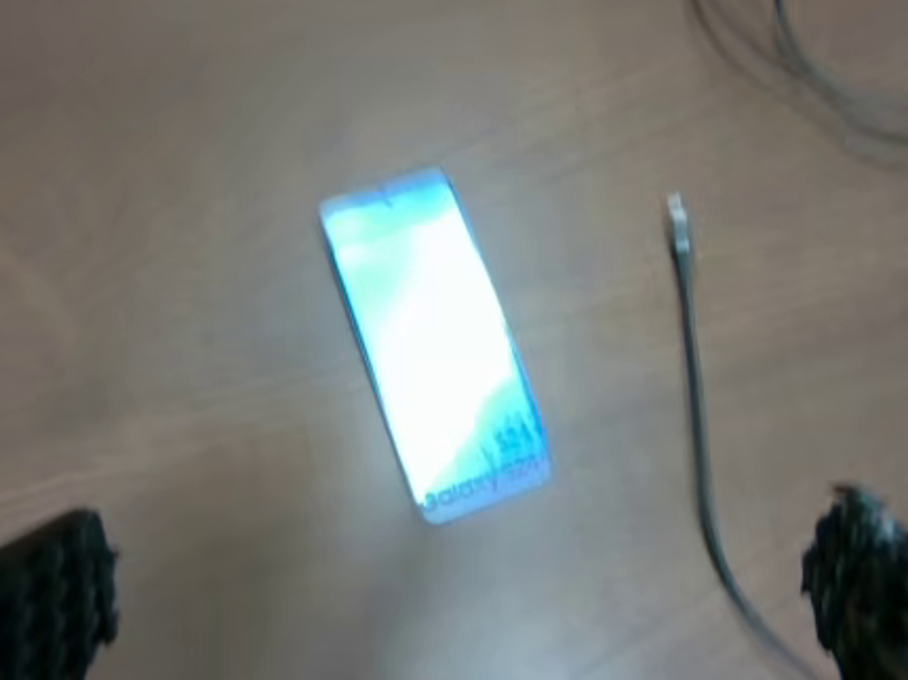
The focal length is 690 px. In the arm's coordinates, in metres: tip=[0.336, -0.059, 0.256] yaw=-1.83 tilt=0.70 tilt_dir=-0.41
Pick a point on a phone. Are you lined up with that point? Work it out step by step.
Phone: at (432, 333)
Going straight down, the gripper lands at: (373, 486)
Gap right in the image ≈ 0.029 m
Gap up in the image ≈ 0.079 m
Image right, in the arm's axes = (cos(yaw), sin(yaw)) = (cos(-1.83), sin(-1.83)) = (-0.256, -0.967)
Image up, in the arm's axes = (-sin(yaw), cos(yaw)) = (0.967, -0.256)
Move = gap right × image right + gap up × image up = 0.029 × (-0.256, -0.967) + 0.079 × (0.967, -0.256) = (0.069, -0.048) m
New position = tip + move = (0.336, -0.059) + (0.069, -0.048) = (0.405, -0.107) m
Distance to move = √(0.069² + (-0.048)²) = 0.084 m
Lined up (within 0.02 m)? 0.084 ≥ 0.02, so no
